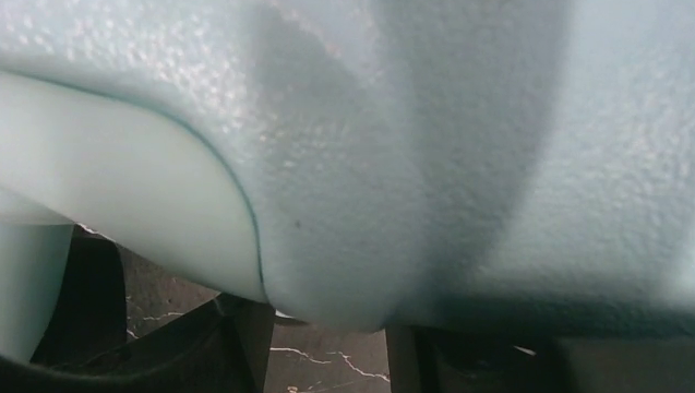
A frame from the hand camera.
The spot at (514, 186) sits 81 millimetres from the camera.
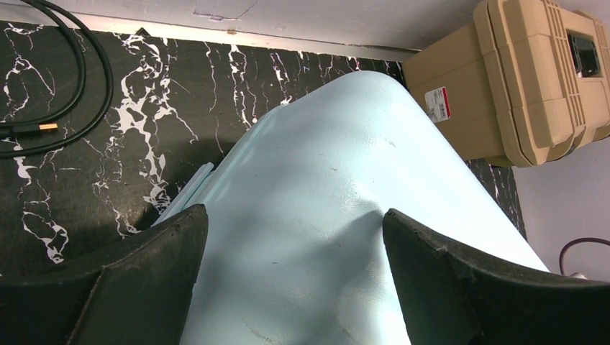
The spot at (148, 324) sits 91 millimetres from the camera.
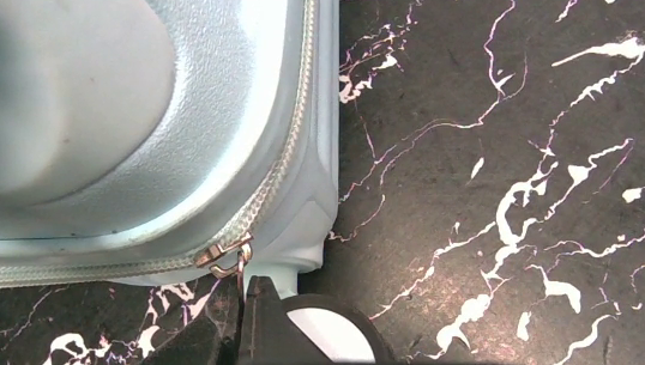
The spot at (457, 182) sits 235 millimetres from the camera.
